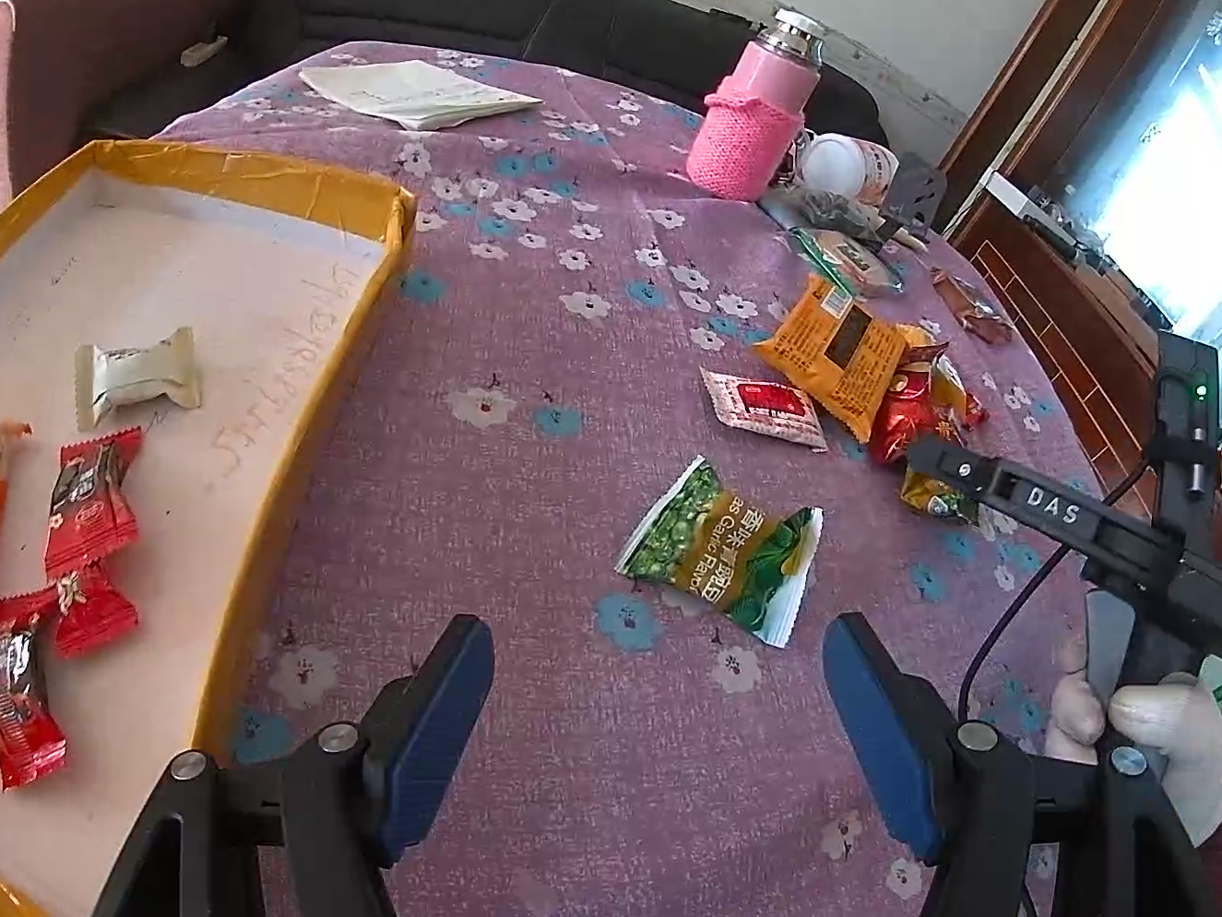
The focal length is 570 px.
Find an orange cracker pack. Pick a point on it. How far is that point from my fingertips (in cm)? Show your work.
Where the fingertips would meet: at (656, 621), depth ≈ 13.1 cm
Orange cracker pack: at (836, 351), depth ≈ 29.6 cm
Forward = object depth - fingertip depth = 29.6 - 13.1 = 16.5 cm
Right of the fingertips ≈ 9.7 cm
Down from the fingertips ≈ -10.1 cm
Total distance = sqrt(forward^2 + right^2 + down^2) = sqrt(16.5^2 + 9.7^2 + (-10.1)^2) = 21.6 cm
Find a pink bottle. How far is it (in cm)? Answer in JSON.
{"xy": [754, 114], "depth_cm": 39.2}
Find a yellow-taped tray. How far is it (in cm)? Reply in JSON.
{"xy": [278, 256], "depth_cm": 21.3}
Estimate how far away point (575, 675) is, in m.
0.167
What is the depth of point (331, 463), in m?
0.175
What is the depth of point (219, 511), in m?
0.142
